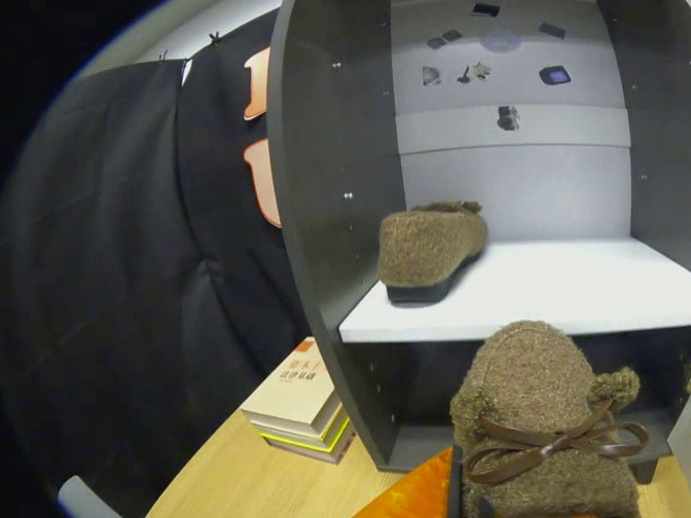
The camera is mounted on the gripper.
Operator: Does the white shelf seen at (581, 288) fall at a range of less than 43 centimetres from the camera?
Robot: Yes.
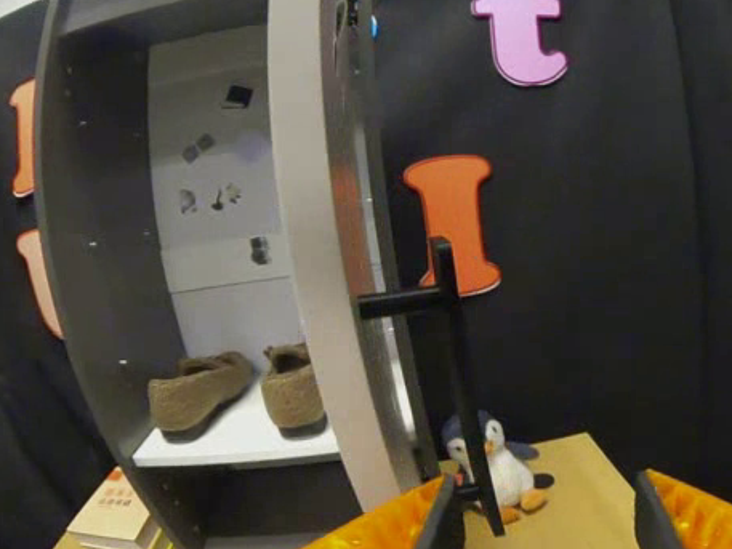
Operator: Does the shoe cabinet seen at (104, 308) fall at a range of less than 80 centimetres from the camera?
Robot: Yes.
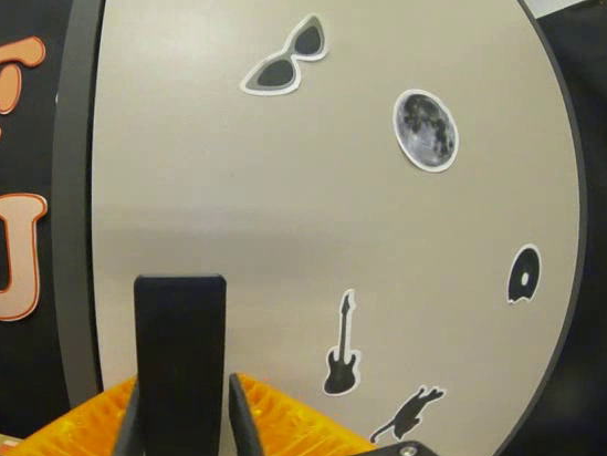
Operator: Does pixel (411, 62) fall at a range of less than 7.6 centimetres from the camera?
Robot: No.
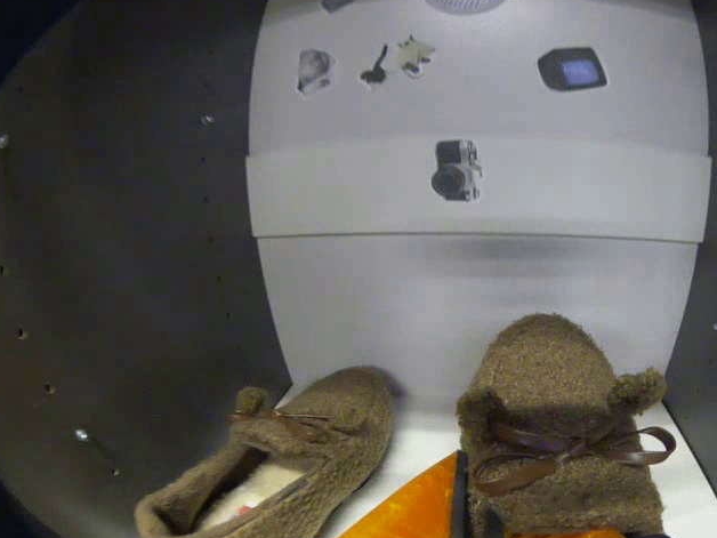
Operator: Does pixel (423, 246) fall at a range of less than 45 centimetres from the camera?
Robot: Yes.
